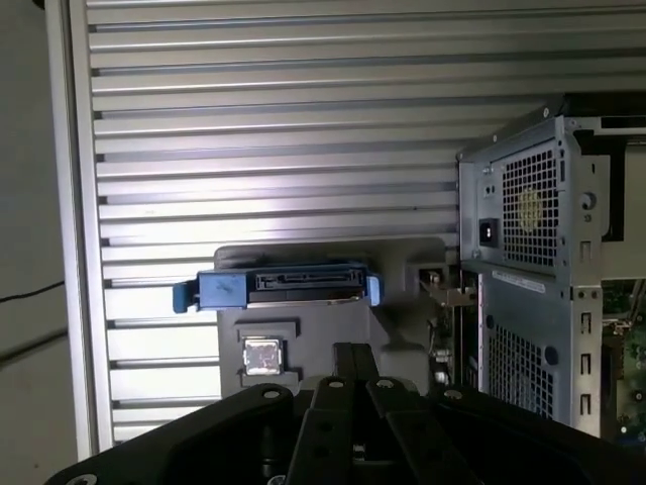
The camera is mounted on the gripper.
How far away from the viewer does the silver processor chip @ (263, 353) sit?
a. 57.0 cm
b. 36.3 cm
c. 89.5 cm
b
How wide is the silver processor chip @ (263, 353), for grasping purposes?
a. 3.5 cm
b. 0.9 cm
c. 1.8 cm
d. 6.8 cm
a
